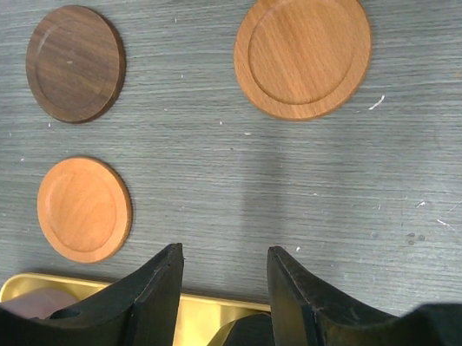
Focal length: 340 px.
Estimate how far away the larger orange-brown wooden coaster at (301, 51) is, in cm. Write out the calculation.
Actual size ≈ 8.8 cm
Edge pixels: (234, 59), (369, 59)
Apparent size = 369 - 234 = 135 px
Distance = focal length · actual size / apparent size = 340 · 8.8 / 135 = 22.2 cm
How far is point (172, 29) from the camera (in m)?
0.250
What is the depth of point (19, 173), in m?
0.302
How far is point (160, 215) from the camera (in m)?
0.272
